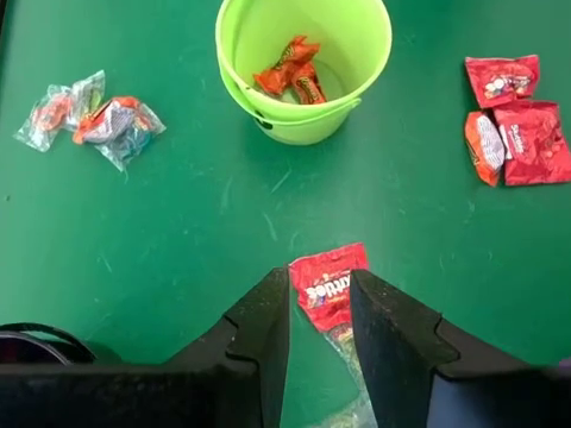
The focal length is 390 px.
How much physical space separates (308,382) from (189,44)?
39.2 cm

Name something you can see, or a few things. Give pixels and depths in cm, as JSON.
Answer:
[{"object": "red packet", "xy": [327, 285], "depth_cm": 37.7}]

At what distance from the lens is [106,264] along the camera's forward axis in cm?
39.4

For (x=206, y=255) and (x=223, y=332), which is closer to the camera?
(x=223, y=332)

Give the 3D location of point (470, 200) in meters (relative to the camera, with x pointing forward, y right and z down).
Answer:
(0.407, 0.197, -0.014)

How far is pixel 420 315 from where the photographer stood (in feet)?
0.248

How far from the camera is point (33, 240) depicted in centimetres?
39.9

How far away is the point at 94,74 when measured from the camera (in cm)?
43.9

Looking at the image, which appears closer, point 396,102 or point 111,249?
point 111,249

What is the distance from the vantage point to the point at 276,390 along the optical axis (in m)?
0.077

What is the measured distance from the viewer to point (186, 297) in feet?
1.268

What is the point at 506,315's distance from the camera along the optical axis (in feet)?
1.250

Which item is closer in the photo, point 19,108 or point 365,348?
point 365,348

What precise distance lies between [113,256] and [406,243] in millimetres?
302

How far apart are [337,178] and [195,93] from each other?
0.612 ft

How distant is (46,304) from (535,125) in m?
0.543

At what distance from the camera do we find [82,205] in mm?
407

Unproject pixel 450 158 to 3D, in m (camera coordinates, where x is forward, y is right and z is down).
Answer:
(0.418, 0.179, -0.060)
